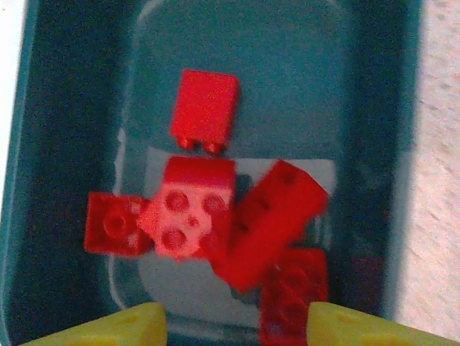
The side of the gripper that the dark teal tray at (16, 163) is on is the left.
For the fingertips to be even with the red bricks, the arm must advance five centimetres.
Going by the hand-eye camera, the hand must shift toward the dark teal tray up.
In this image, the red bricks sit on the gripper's left.
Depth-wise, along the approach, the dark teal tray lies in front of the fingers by six centimetres.
